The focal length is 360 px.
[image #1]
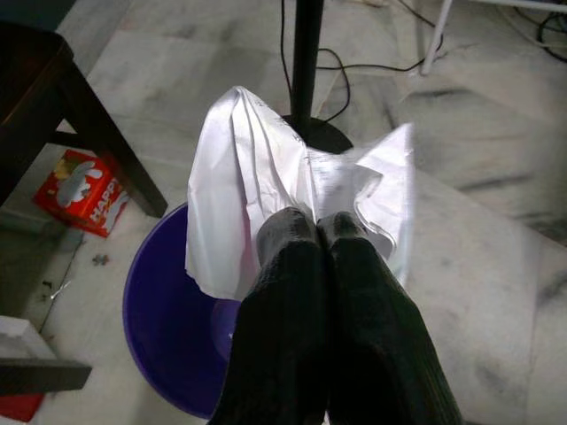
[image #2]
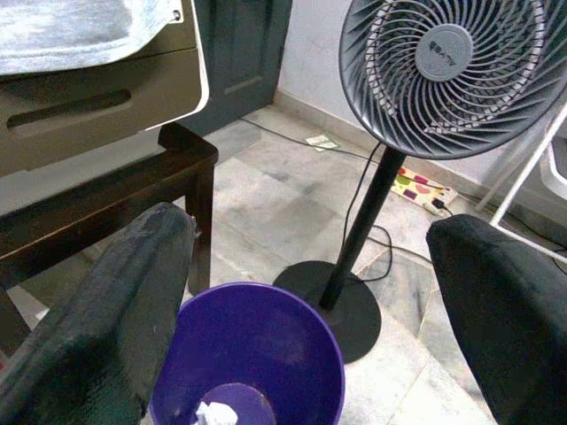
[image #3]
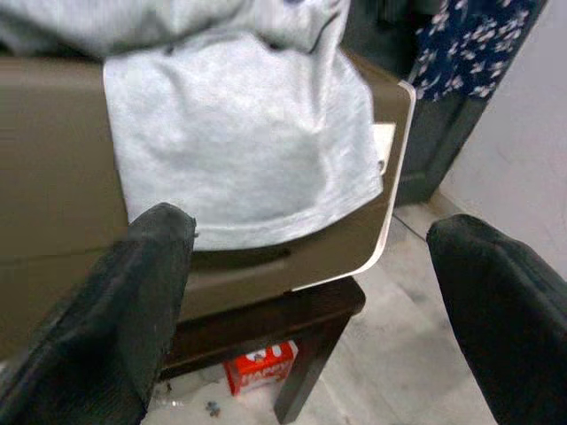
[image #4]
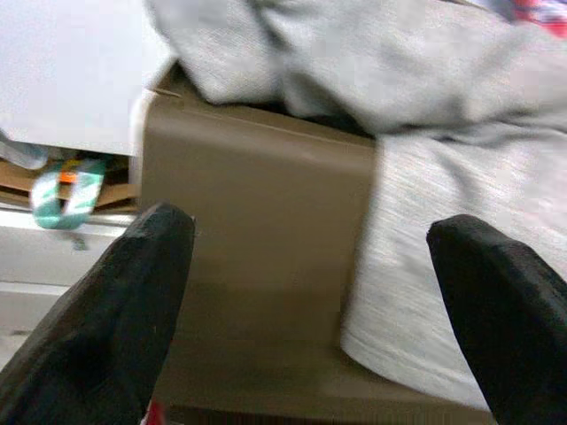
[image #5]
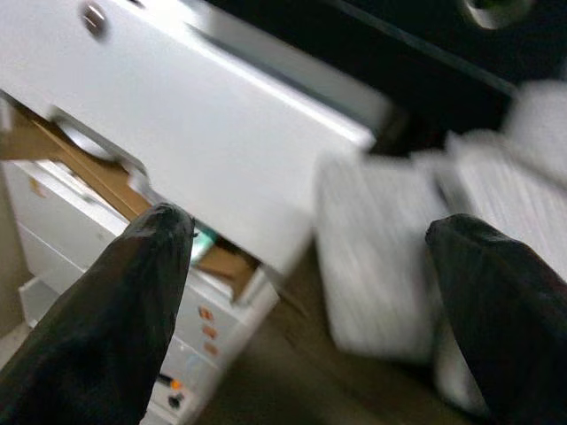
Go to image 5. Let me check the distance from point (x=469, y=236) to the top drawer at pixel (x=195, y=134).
Around 9.1 inches.
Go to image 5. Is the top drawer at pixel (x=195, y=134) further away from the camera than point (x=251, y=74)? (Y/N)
Y.
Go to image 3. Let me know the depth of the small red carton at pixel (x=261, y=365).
Around 29.1 inches.
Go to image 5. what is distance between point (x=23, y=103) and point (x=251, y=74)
Around 10.3 inches.
